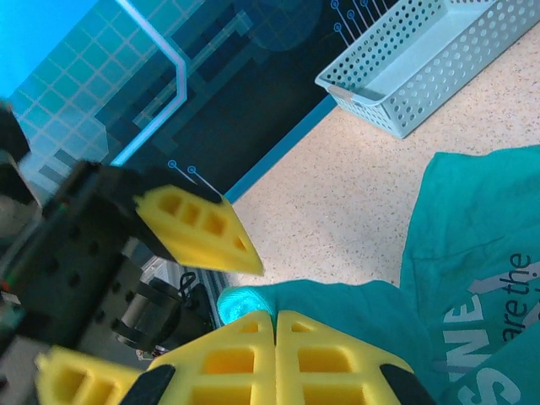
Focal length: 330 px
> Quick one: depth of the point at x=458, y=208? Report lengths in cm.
35.6 centimeters
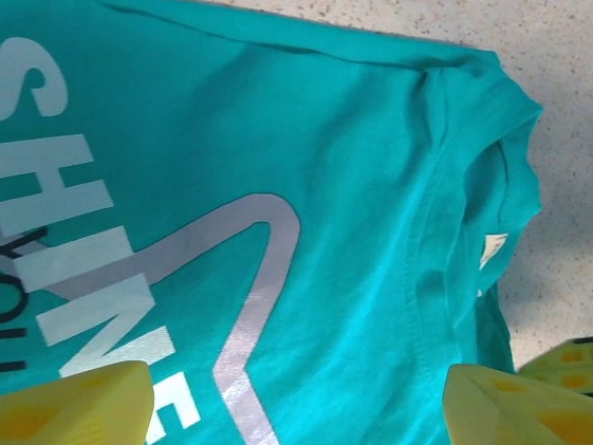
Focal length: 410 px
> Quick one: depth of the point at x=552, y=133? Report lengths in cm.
31.8 centimeters
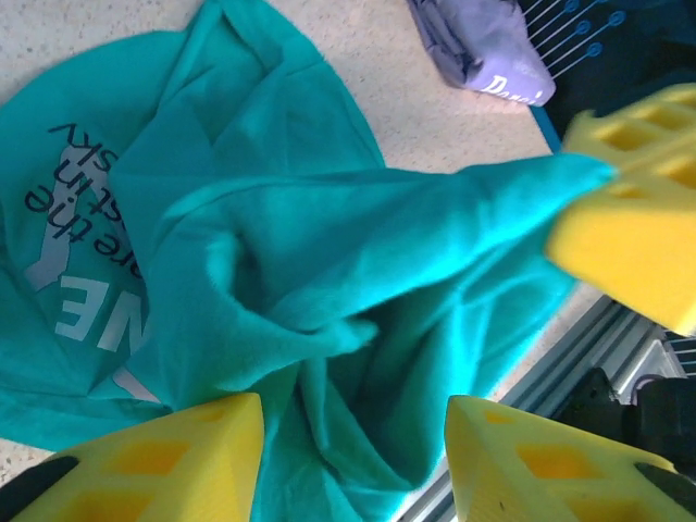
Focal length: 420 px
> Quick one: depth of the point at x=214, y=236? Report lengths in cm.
10.0 centimeters
